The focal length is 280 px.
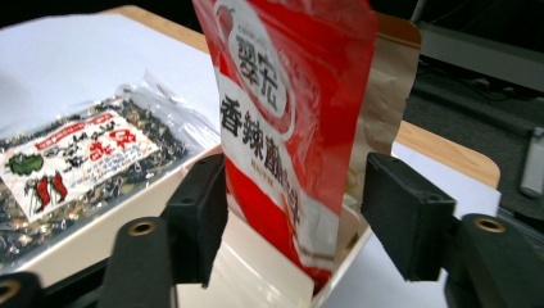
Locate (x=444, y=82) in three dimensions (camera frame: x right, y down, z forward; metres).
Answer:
(1.096, -0.451, 1.756)

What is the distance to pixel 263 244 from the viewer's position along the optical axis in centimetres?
19.0

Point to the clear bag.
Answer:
(71, 167)

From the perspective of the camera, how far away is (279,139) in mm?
134

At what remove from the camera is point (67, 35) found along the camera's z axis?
0.50 metres

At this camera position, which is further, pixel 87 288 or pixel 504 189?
pixel 504 189

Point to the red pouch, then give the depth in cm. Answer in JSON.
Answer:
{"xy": [282, 121], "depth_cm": 12.5}

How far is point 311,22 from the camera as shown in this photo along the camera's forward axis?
8.7 cm

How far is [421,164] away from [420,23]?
140.2 centimetres

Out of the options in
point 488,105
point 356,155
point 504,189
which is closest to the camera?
point 356,155

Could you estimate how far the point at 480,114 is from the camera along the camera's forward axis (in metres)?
1.53

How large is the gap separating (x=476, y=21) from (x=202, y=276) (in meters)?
1.90

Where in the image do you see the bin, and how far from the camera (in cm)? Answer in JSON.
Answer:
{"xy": [102, 236], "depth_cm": 19.1}

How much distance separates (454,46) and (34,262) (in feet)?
5.50

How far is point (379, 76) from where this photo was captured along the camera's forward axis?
14.3 cm

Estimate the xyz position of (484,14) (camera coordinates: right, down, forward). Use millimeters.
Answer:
(1087, -711, 1415)

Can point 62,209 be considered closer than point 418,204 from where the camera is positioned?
No

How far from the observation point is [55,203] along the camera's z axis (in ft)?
0.78

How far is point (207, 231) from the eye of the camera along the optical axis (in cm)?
7.5

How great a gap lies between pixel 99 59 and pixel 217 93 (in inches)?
8.51
